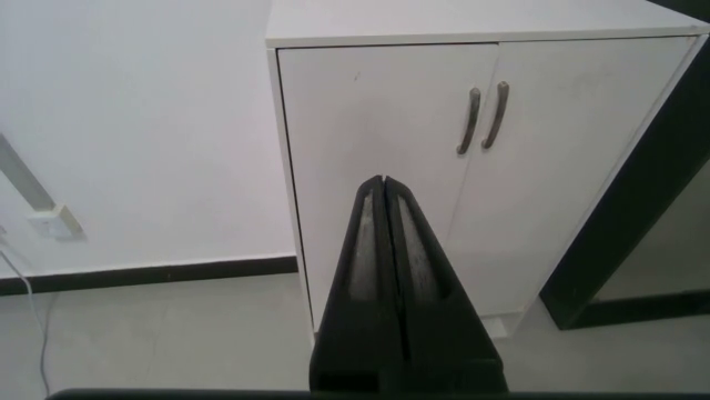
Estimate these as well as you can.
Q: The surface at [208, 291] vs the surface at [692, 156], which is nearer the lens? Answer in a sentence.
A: In this photo, of the surface at [208, 291] and the surface at [692, 156], the one closer to the camera is the surface at [692, 156].
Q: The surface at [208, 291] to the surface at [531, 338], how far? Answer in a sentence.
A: The segment joining the surface at [208, 291] and the surface at [531, 338] has a length of 997 mm.
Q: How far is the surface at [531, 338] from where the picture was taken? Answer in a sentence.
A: Seen from the camera, the surface at [531, 338] lies at a depth of 1078 mm.
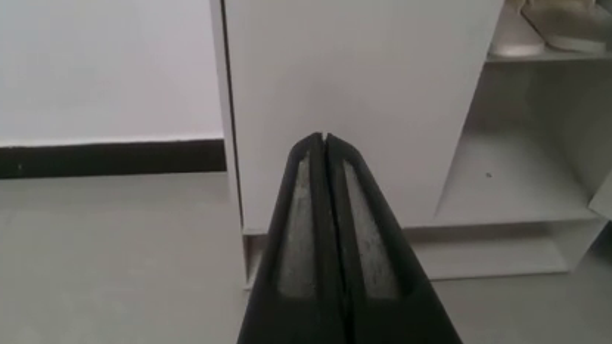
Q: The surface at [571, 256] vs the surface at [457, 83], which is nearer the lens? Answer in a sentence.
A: In this photo, of the surface at [571, 256] and the surface at [457, 83], the one closer to the camera is the surface at [457, 83].
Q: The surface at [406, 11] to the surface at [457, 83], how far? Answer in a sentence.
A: The segment joining the surface at [406, 11] and the surface at [457, 83] has a length of 113 mm.
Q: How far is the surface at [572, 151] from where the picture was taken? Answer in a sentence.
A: Seen from the camera, the surface at [572, 151] lies at a depth of 812 mm.
